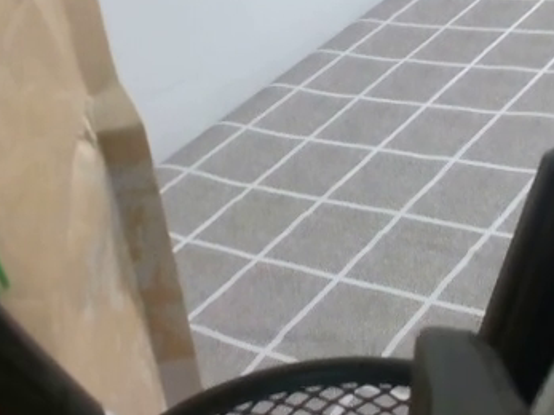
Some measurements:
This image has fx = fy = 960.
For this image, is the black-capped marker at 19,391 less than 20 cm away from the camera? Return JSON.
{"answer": true}

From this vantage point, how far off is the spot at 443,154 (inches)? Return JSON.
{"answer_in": 17.3}

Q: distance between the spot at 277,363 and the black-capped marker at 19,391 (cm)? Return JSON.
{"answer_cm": 22.0}

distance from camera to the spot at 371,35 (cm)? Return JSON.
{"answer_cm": 57.1}

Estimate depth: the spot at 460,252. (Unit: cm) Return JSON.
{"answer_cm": 37.2}

